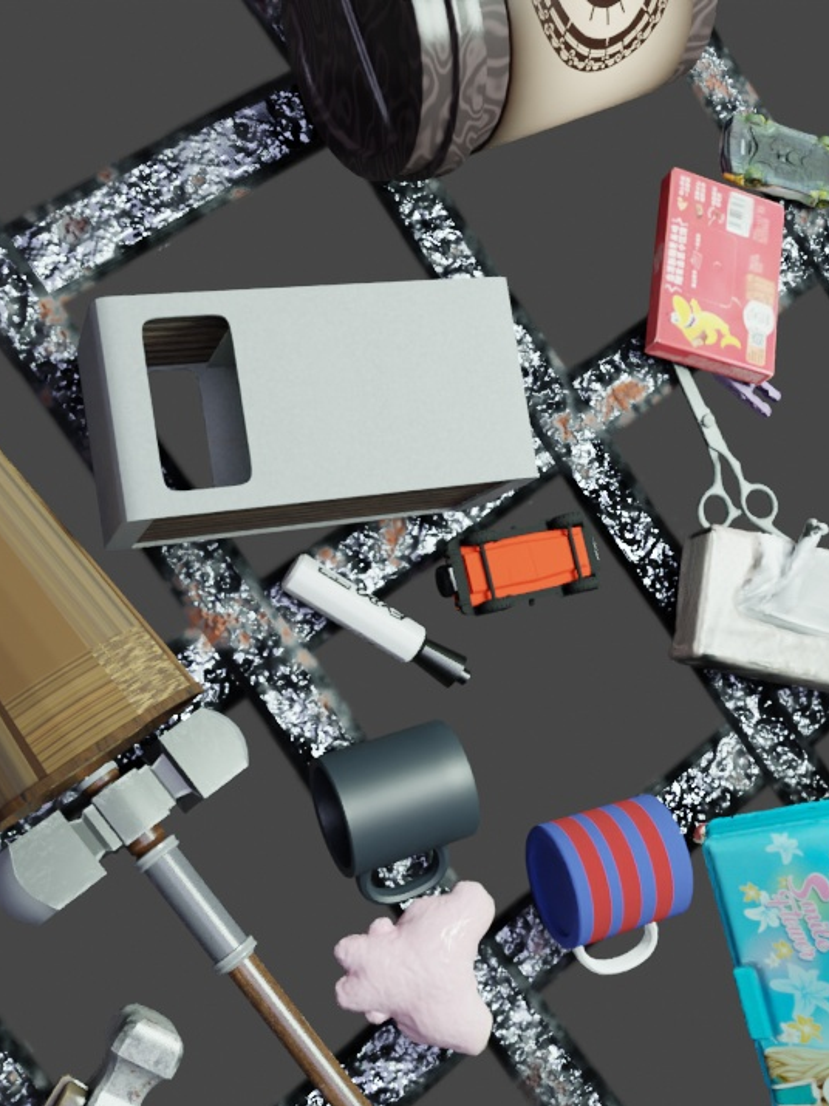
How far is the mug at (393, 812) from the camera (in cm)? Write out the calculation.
Edge pixels: (370, 740), (421, 894)
Actual size ≈ 9.4 cm
Apparent size = sqrt((421 - 370)^2 + (894 - 740)^2) = 162 px
Focal length ≈ 1420 px
Depth = focal length * actual size / apparent size = 1420 * 9.4 / 162 = 82.4 cm
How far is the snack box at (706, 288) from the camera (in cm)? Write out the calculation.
Edge pixels: (727, 184), (709, 372)
Actual size ≈ 12.8 cm
Apparent size = sqrt((727 - 709)^2 + (372 - 184)^2) = 189 px
Depth = focal length * actual size / apparent size = 1420 * 12.8 / 189 = 96.2 cm
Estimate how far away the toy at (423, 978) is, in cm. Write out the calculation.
Edge pixels: (466, 881), (467, 1055)
Actual size ≈ 10.1 cm
Apparent size = sqrt((467 - 466)^2 + (1055 - 881)^2) = 174 px
Depth = focal length * actual size / apparent size = 1420 * 10.1 / 174 = 82.4 cm
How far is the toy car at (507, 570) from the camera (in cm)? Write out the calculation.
Edge pixels: (436, 585), (593, 548)
Actual size ≈ 9.9 cm
Apparent size = sqrt((593 - 436)^2 + (585 - 548)^2) = 161 px
Depth = focal length * actual size / apparent size = 1420 * 9.9 / 161 = 87.3 cm
